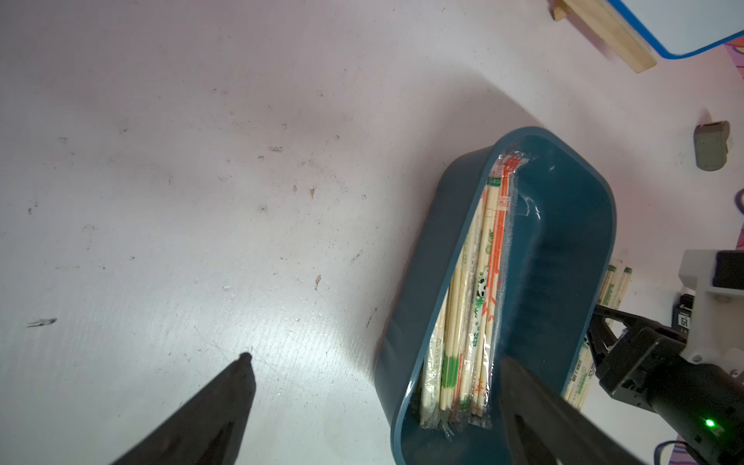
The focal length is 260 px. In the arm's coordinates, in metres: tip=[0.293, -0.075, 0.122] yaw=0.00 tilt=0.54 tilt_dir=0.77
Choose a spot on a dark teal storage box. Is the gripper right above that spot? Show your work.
Dark teal storage box: at (564, 220)
Where the gripper would land: (315, 286)
Error right in the picture ≈ 0.239 m
Error up in the picture ≈ 0.042 m
Picture right, in the arm's axes = (cos(yaw), sin(yaw)) = (cos(0.00), sin(0.00)) = (1.000, 0.000)
Picture up, in the arm's axes = (-sin(yaw), cos(yaw)) = (0.000, 1.000)
Move = error right × picture right + error up × picture up = 0.239 × (1.000, 0.000) + 0.042 × (0.000, 1.000) = (0.239, 0.042) m
Target = tip + move = (0.293, -0.075) + (0.239, 0.042) = (0.532, -0.033) m
Length of the move = √(0.239² + 0.042²) = 0.243 m
Lined up (within 0.02 m)? 0.243 ≥ 0.02, so no
